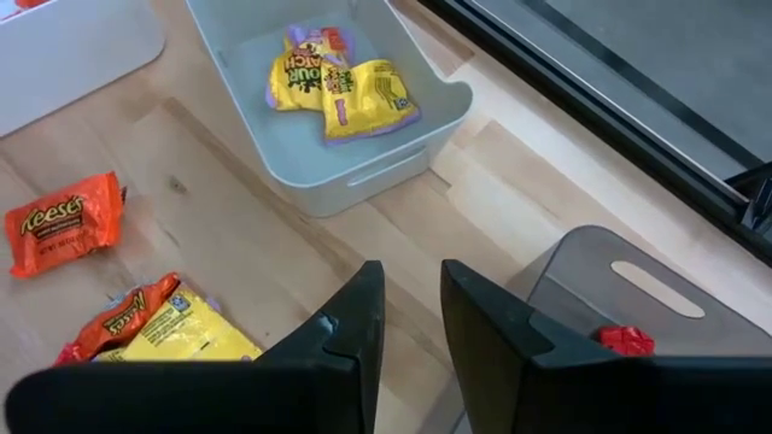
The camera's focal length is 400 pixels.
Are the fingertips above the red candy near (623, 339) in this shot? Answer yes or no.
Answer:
yes
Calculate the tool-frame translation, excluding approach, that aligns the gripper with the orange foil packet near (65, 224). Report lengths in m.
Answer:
left by 0.226 metres, then down by 0.043 metres
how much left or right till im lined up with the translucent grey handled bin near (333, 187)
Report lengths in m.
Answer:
left by 0.041 metres
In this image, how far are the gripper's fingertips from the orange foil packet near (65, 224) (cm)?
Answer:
27.4 centimetres
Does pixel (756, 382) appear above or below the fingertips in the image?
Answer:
below
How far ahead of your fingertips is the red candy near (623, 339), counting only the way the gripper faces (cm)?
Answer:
12.5 centimetres
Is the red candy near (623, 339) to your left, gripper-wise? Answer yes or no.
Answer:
no
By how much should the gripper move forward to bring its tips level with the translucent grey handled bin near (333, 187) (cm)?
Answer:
13.3 centimetres
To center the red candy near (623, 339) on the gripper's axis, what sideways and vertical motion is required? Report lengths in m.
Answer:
right by 0.153 metres, then down by 0.118 metres
